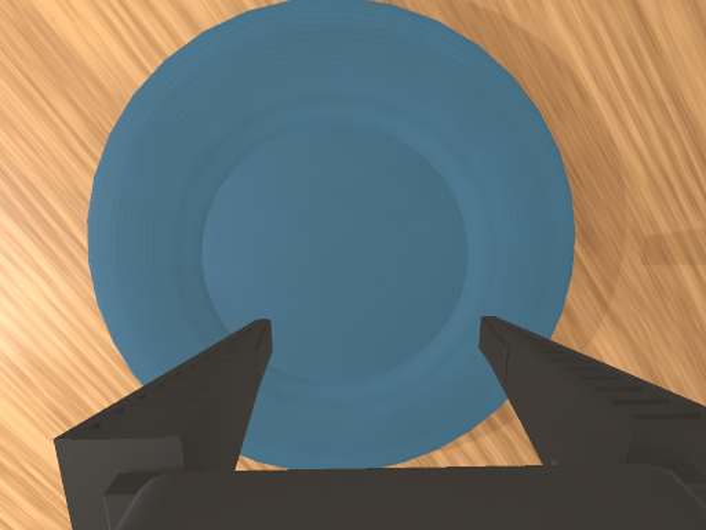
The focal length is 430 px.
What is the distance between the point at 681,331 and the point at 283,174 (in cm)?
24.8

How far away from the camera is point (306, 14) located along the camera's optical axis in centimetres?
19.2

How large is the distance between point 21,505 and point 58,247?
17.0 centimetres

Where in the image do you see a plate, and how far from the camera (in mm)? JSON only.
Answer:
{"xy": [334, 224], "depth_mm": 227}

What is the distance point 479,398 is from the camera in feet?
0.808

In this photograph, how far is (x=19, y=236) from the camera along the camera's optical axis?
0.226 meters

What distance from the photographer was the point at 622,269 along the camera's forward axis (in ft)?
0.803

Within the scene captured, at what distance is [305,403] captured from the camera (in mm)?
249

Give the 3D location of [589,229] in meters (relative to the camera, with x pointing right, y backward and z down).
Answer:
(0.130, -0.238, -0.019)

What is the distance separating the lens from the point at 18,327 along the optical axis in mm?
239

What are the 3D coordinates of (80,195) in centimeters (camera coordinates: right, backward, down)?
(-14.0, -22.2, -3.6)

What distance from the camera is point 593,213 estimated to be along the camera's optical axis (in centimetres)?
23.6

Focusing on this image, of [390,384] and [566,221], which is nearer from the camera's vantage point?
[566,221]

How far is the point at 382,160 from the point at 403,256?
5.1 centimetres

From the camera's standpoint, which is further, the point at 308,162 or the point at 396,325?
the point at 396,325

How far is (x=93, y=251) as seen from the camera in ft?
0.704

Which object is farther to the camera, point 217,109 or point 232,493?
point 217,109
